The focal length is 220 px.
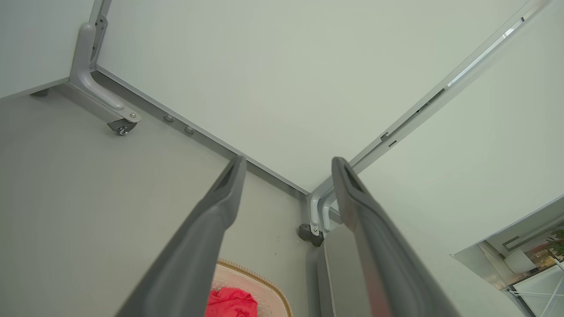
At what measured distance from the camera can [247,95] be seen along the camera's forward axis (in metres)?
0.73

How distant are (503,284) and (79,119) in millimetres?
4874

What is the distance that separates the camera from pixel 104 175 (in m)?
0.55

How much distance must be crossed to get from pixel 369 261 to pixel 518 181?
54.05 inches

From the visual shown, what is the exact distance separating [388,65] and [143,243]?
2.783 ft

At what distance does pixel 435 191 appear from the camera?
97.2cm

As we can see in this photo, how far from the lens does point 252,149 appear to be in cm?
85.2

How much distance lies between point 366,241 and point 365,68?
0.72m

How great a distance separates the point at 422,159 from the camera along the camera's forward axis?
2.865ft

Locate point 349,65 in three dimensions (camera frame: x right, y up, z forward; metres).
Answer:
(0.211, 0.272, 0.679)

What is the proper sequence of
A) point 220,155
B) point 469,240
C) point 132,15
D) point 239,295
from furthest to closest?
point 469,240 > point 220,155 > point 132,15 > point 239,295

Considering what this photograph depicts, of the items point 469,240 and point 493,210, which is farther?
point 469,240

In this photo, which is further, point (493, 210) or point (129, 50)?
point (493, 210)

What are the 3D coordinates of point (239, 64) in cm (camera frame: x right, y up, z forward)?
(-13.6, 27.4, 67.6)

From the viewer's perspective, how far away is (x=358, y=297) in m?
0.53

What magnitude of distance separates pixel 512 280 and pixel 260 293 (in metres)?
4.93

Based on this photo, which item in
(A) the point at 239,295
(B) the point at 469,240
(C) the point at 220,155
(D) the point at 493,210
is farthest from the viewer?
(B) the point at 469,240

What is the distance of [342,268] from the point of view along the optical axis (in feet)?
2.05

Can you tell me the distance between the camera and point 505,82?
0.70 metres

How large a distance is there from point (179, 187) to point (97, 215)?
217 millimetres

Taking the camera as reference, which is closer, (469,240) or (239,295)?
(239,295)

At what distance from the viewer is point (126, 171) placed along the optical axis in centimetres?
59.2

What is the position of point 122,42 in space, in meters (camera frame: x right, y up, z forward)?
(-0.488, 0.334, 0.635)
